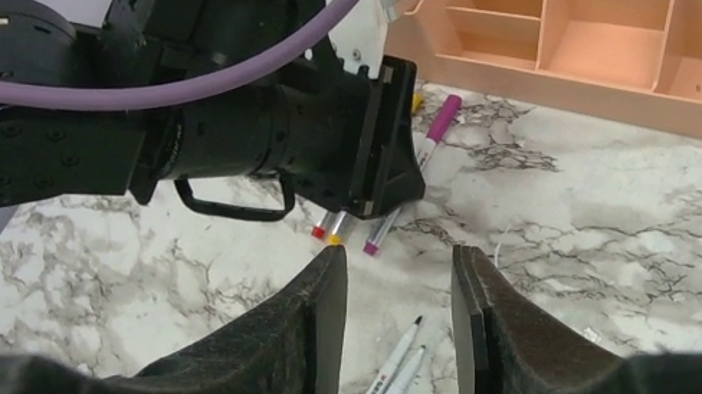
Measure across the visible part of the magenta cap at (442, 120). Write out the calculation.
Real size ≈ 4.0 cm
Opposite edges: (432, 140), (457, 96)
Size in the image = √((457 - 432)² + (140 - 96)²) = 51 px
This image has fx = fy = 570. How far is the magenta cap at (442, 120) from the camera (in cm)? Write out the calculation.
Depth = focal length × real size / size in the image = 570 × 4.0 / 51 = 44.7 cm
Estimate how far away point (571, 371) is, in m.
0.069
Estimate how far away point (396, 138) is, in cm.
36.2
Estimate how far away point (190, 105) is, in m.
0.240
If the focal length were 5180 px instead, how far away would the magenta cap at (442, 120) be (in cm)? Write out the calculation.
Depth = focal length × real size / size in the image = 5180 × 4.0 / 51 = 406.3 cm
